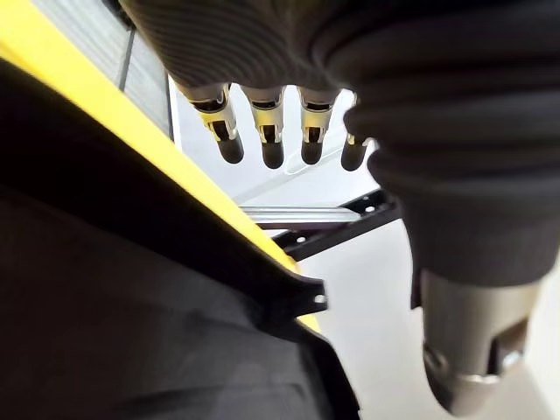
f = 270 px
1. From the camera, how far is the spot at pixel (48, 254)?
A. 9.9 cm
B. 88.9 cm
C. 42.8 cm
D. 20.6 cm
A. 9.9 cm
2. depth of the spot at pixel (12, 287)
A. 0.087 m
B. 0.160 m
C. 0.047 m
A. 0.087 m
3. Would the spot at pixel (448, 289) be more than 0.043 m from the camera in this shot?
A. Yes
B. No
A. Yes
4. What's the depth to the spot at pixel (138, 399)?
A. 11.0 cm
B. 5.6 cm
A. 11.0 cm
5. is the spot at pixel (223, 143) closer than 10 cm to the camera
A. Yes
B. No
B. No
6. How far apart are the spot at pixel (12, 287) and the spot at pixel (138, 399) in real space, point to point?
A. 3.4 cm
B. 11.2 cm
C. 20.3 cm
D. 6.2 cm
D. 6.2 cm
